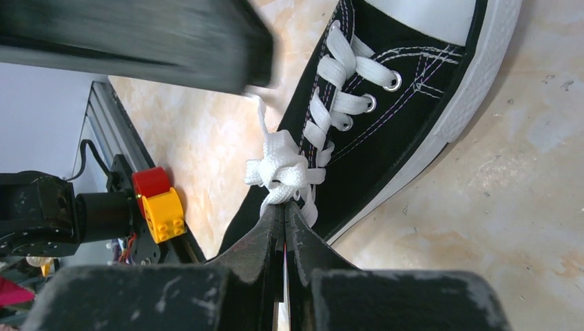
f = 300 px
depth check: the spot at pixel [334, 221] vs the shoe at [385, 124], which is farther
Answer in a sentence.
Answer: My answer is the spot at pixel [334, 221].
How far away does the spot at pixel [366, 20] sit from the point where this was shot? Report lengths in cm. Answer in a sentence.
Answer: I'd say 14.0 cm.
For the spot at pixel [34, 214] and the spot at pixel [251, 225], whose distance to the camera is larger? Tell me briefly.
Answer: the spot at pixel [34, 214]
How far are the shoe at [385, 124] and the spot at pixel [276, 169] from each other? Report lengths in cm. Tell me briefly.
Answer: Around 5.9 cm.
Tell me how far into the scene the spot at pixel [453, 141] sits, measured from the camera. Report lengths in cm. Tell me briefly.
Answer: Depth: 15.0 cm.
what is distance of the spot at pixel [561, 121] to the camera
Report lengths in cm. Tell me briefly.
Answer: Estimated at 12.2 cm.
